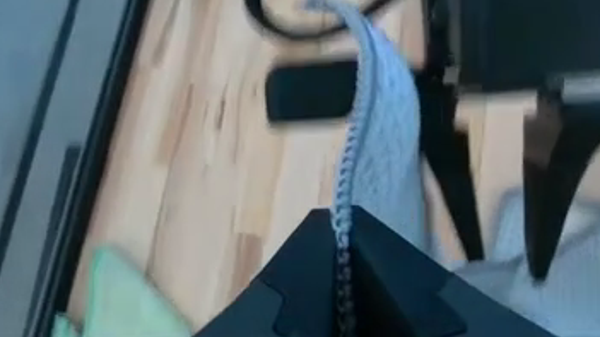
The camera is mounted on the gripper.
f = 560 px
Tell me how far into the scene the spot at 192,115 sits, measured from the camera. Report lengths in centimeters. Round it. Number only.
57
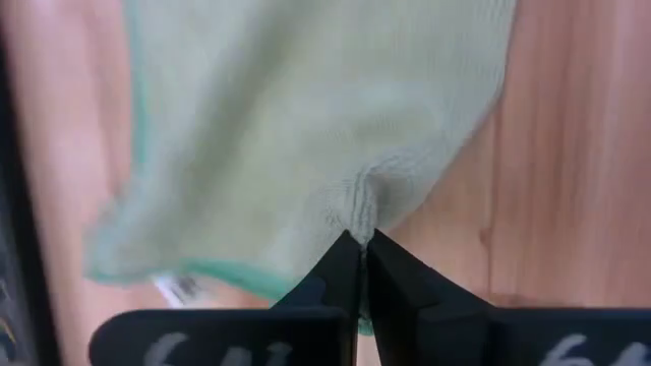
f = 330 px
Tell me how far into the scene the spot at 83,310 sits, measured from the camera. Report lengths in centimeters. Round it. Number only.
26
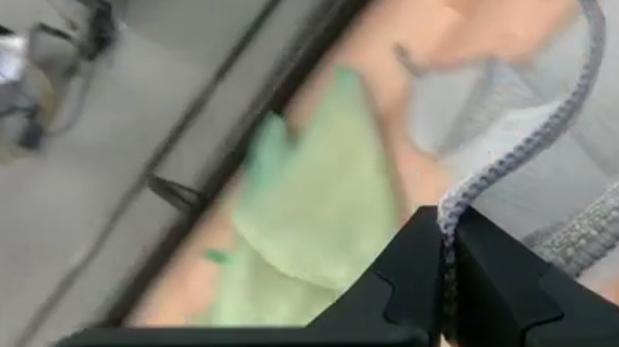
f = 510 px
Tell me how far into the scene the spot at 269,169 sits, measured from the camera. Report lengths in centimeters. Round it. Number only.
43
